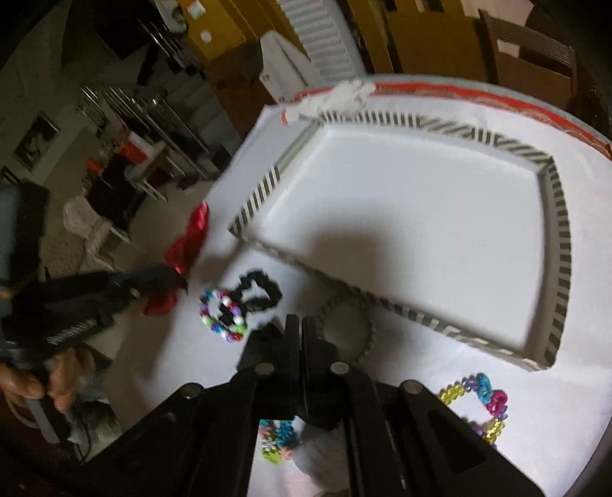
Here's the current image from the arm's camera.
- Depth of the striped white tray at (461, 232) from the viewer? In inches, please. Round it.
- 7 in.
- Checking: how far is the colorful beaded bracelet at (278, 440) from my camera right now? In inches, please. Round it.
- 6 in.
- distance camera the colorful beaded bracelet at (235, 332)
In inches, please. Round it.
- 9 in.
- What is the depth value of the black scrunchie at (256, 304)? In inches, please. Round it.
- 9 in.
